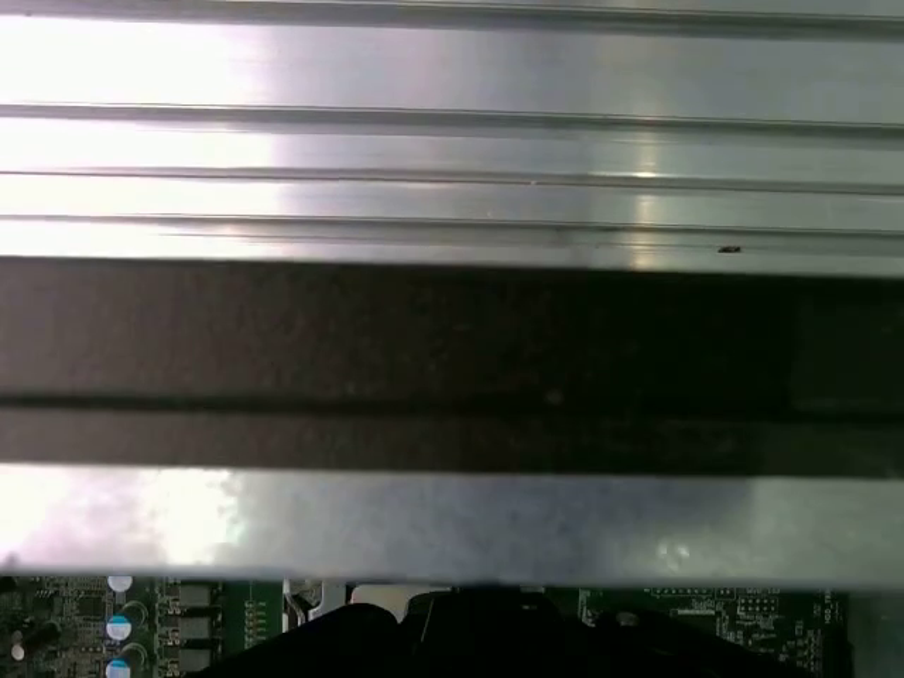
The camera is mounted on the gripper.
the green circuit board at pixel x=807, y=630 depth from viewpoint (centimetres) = 18.3
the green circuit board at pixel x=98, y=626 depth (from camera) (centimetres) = 18.0
